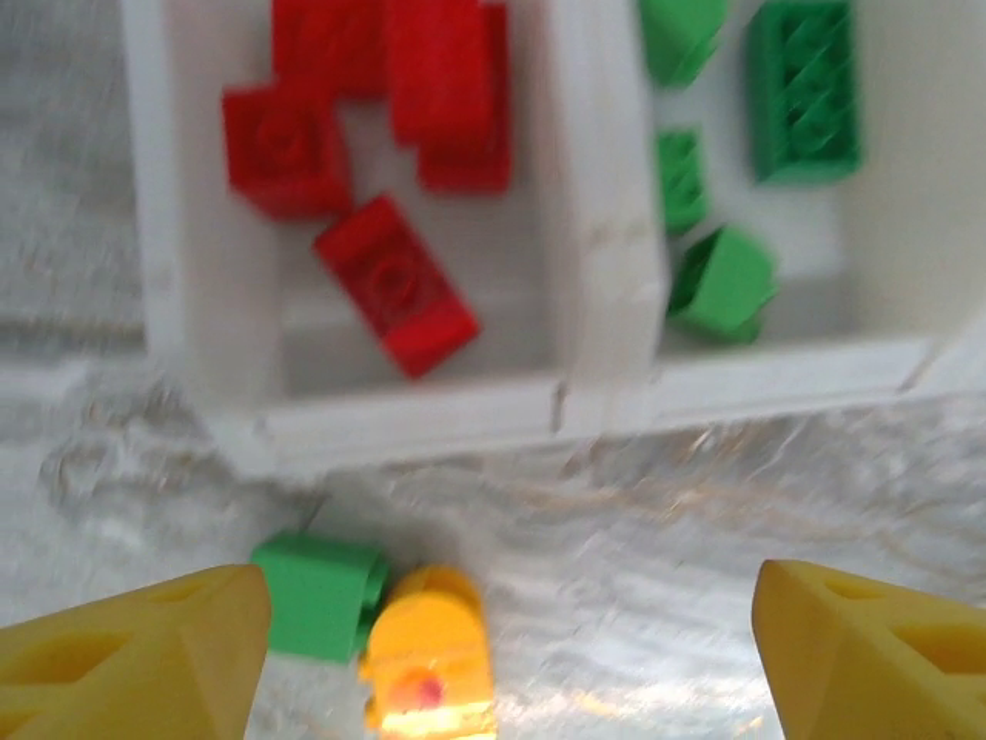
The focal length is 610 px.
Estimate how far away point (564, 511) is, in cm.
23.0
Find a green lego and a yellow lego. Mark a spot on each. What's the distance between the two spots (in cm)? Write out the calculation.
Green lego: pixel (327, 585), depth: about 19.4 cm
Yellow lego: pixel (425, 662), depth: about 19.4 cm
Difference in the image plane: about 4.0 cm
Depth difference = 19.4 - 19.4 = 0.0 cm
Straight-line distance = sqrt(difference in the image plane^2 + depth difference^2) = sqrt(4.0^2 + 0.0^2) = 4.0 cm
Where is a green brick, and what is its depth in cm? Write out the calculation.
Location: (724, 284)
Edge pixels: (709, 334), (743, 233)
Apparent size = sqrt((743 - 709)^2 + (334 - 233)^2) = 107 px
True size: about 3.6 cm
Distance from the camera = focal length * true size / apparent size = 610 * 3.6 / 107 = 20.5 cm
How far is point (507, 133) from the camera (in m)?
0.213
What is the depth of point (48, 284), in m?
0.226
